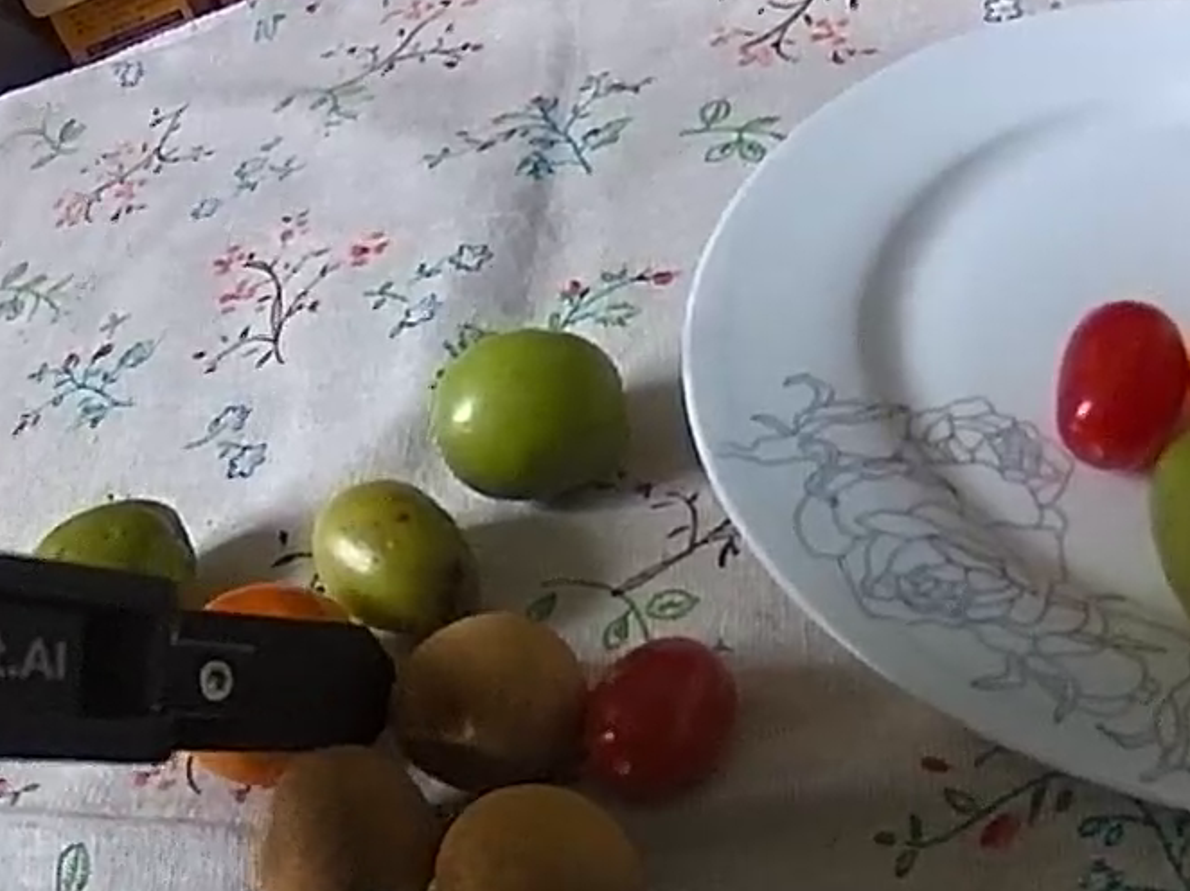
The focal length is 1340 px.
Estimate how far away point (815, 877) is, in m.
0.18
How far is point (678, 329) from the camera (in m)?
0.26
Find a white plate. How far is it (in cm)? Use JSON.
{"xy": [899, 277], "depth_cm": 23.6}
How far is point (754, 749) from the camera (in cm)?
19.0
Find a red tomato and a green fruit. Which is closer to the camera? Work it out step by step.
Red tomato: pixel (1129, 374), depth: about 18.6 cm
Green fruit: pixel (531, 406), depth: about 22.2 cm
Depths: 18.6 < 22.2
Closer to the camera: red tomato
